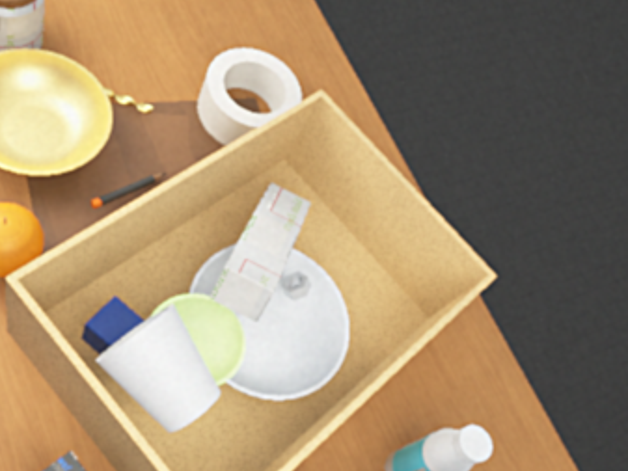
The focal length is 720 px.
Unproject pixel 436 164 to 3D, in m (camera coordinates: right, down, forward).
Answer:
(0.372, -0.215, 2.267)

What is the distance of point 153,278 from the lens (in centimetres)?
71.8

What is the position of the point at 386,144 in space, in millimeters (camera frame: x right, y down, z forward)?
(90, -114, 927)

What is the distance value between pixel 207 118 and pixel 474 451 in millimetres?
459

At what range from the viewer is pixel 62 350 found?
0.536 m

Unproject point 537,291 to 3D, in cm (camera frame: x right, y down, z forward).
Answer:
(64.8, 16.6, 217.1)

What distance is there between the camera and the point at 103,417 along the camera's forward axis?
21.79 inches

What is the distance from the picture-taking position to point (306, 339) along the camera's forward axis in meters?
0.739

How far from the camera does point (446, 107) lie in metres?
2.403

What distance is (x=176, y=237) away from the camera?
75.0cm

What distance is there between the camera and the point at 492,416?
0.794m

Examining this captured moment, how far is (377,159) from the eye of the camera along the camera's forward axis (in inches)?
29.51

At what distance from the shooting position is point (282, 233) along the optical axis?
67.9 cm
